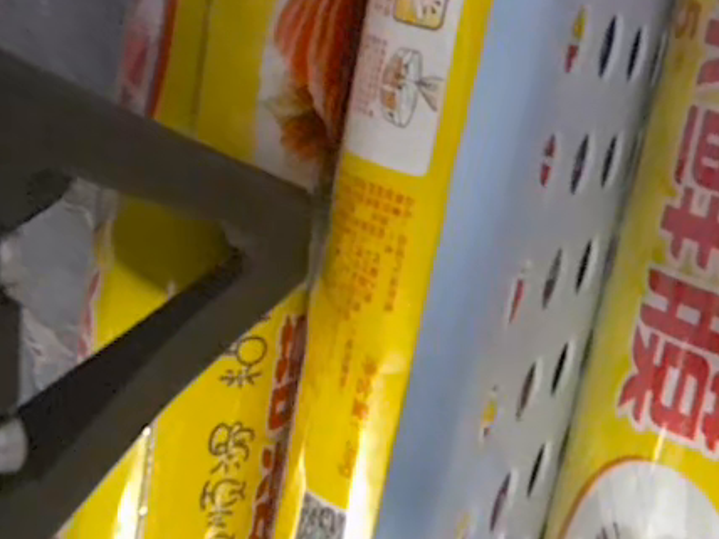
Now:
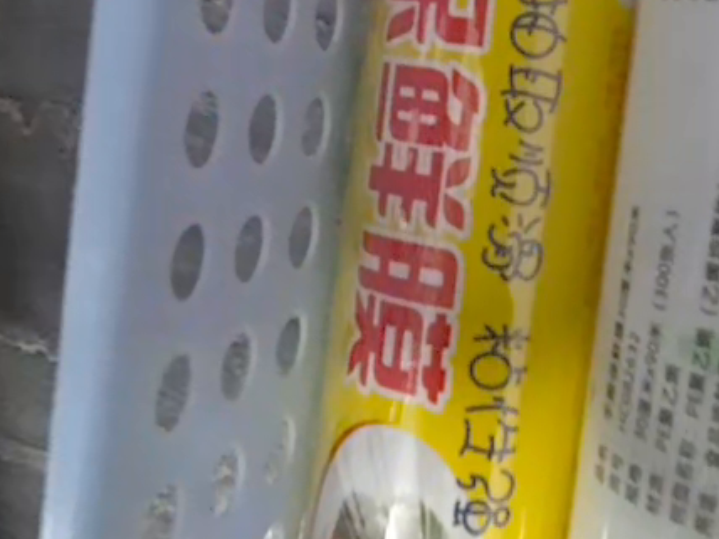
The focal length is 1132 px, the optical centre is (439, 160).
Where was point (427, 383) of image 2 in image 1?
[706, 430]
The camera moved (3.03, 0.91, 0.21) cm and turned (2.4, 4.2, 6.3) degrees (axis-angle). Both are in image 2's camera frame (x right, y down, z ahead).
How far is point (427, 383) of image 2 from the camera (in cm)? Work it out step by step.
Same point in image 1: (706, 430)
Lens distortion: small, but non-square pixels can throw off triangulation
Depth ≈ 15.3 cm
